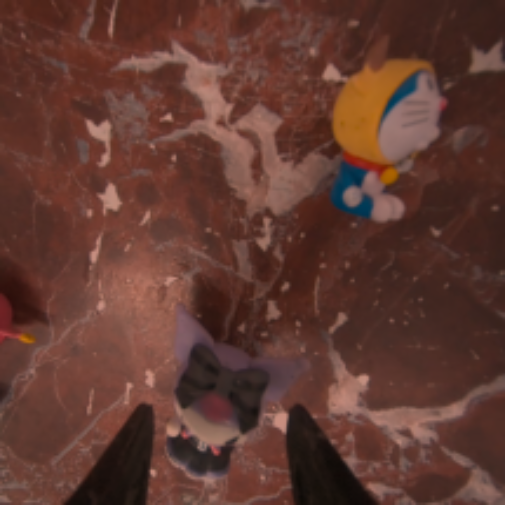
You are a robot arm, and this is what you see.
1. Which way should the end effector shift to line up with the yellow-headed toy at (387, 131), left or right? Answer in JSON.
{"estimate": "right"}
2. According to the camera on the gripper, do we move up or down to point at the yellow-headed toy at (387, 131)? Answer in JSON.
{"estimate": "up"}
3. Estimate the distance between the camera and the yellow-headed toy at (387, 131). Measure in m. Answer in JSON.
{"estimate_m": 0.080}
